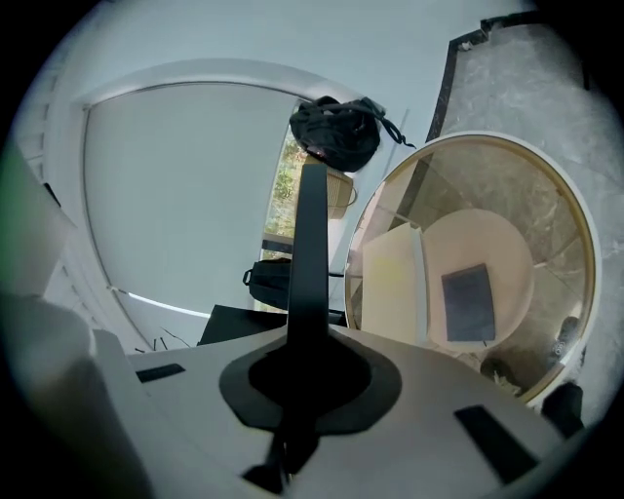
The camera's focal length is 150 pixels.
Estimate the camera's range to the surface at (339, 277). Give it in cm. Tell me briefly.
Approximately 91.7 cm.
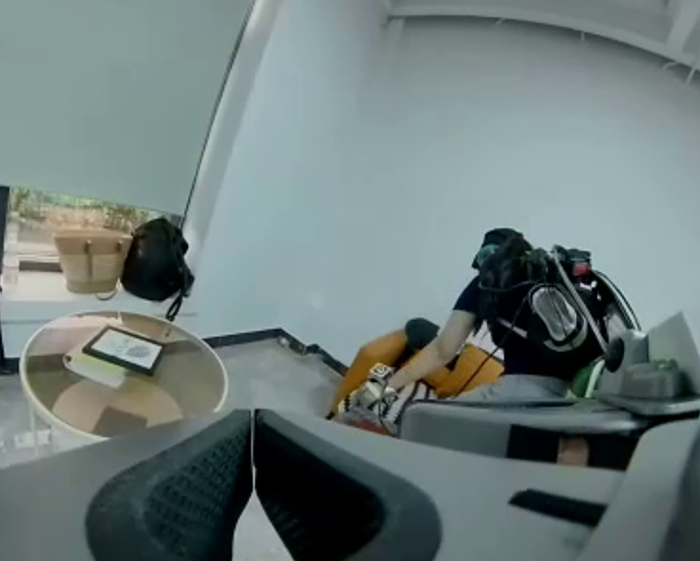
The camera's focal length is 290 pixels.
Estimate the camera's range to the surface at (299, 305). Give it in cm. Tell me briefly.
Approximately 231.1 cm.
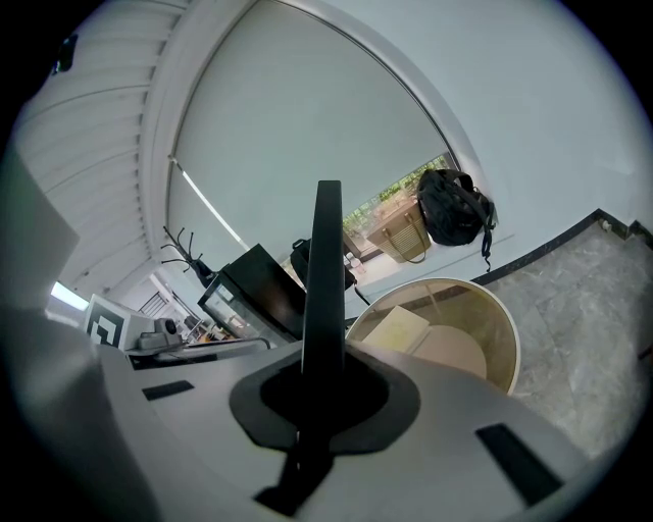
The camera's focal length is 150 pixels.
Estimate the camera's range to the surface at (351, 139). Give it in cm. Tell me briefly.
Approximately 73.9 cm.
